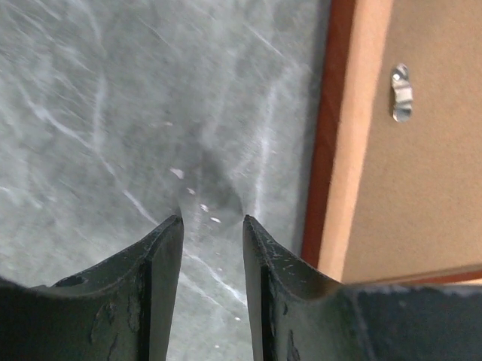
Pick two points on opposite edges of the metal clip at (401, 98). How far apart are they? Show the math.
True span ≈ 2.5 cm
Edge pixels: (400, 64), (403, 122)
Apparent span = √((403 − 400)² + (122 − 64)²) = 58 px
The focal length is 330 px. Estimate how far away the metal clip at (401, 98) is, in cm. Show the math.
Depth = focal length × true span / apparent span = 330 × 2.5 / 58 = 14.2 cm
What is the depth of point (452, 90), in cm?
14.8
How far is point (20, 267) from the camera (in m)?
0.146
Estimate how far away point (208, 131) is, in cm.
13.8
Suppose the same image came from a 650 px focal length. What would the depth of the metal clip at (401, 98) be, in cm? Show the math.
Depth = focal length × true span / apparent span = 650 × 2.5 / 58 = 28.0 cm
